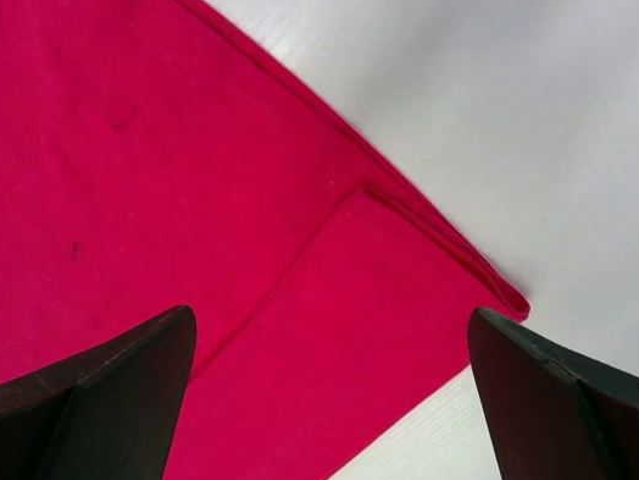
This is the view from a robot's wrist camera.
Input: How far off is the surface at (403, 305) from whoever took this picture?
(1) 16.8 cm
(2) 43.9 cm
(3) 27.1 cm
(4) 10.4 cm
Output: (3) 27.1 cm
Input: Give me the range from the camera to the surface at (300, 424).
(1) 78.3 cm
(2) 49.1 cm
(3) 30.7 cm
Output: (3) 30.7 cm
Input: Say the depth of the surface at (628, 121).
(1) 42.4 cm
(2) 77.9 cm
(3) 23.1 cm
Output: (3) 23.1 cm
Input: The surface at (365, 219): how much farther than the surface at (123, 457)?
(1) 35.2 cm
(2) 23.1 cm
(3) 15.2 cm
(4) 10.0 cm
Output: (3) 15.2 cm
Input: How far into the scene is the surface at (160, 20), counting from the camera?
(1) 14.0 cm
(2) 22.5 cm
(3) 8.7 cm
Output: (2) 22.5 cm
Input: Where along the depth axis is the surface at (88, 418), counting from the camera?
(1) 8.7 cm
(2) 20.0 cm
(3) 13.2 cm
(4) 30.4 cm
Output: (1) 8.7 cm
